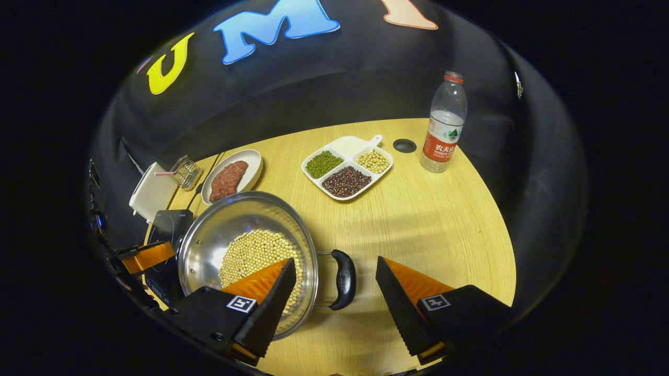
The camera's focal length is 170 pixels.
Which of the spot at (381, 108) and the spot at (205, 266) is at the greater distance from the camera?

spot at (381, 108)

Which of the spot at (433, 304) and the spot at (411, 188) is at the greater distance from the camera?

spot at (411, 188)

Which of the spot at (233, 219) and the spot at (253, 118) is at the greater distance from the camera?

spot at (253, 118)

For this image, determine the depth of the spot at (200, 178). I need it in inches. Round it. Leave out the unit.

19

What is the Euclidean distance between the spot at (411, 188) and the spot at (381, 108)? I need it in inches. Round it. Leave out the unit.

13

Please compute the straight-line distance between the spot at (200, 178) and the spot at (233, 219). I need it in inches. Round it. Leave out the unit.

15

